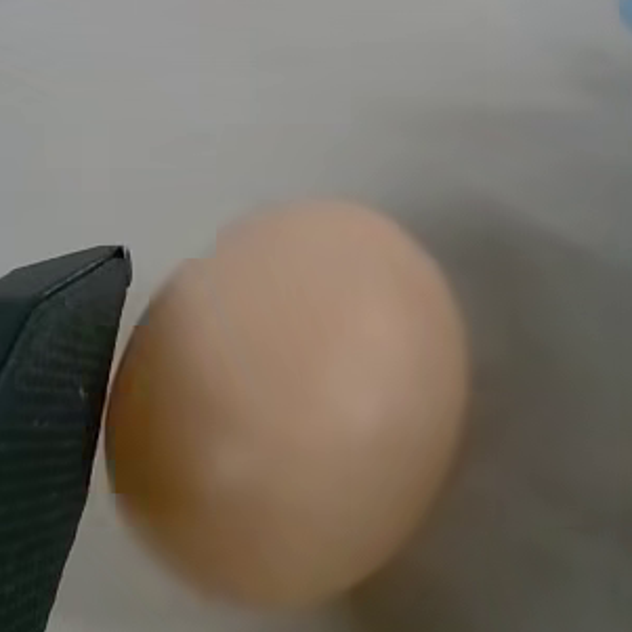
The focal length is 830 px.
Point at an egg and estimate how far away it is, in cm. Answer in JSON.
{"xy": [288, 408], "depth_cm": 8.2}
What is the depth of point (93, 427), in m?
0.09
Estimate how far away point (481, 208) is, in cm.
13.8
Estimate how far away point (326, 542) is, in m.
0.08
